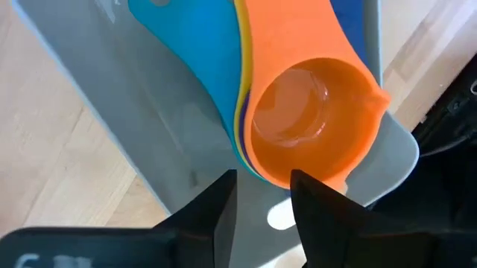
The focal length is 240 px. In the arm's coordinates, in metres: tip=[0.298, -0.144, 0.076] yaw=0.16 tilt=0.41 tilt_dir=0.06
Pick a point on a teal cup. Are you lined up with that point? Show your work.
Teal cup: at (186, 45)
Where the gripper would land: (252, 167)
Offset right in the picture ≈ -0.024 m
Offset up in the picture ≈ 0.057 m
Picture right, in the arm's axes = (cos(yaw), sin(yaw)) = (cos(0.16), sin(0.16)) = (0.987, 0.159)
Picture up, in the arm's axes = (-sin(yaw), cos(yaw)) = (-0.159, 0.987)
Move = offset right · picture right + offset up · picture up = -0.024 · (0.987, 0.159) + 0.057 · (-0.159, 0.987) = (-0.033, 0.052) m
New position = tip + move = (0.298, -0.144) + (-0.033, 0.052) = (0.265, -0.092) m
Distance to move = √((-0.033)² + 0.052²) = 0.062 m
Lined up (within 0.02 m)? 0.062 ≥ 0.02, so no
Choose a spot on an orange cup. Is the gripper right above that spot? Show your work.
Orange cup: at (309, 118)
Where the gripper would land: (252, 167)
Offset right in the picture ≈ 0.047 m
Offset up in the picture ≈ 0.014 m
Picture right, in the arm's axes = (cos(yaw), sin(yaw)) = (cos(0.16), sin(0.16)) = (0.987, 0.159)
Picture up, in the arm's axes = (-sin(yaw), cos(yaw)) = (-0.159, 0.987)
Move = offset right · picture right + offset up · picture up = 0.047 · (0.987, 0.159) + 0.014 · (-0.159, 0.987) = (0.044, 0.021) m
New position = tip + move = (0.298, -0.144) + (0.044, 0.021) = (0.342, -0.123) m
Distance to move = √(0.044² + 0.021²) = 0.049 m
Lined up (within 0.02 m)? 0.049 ≥ 0.02, so no
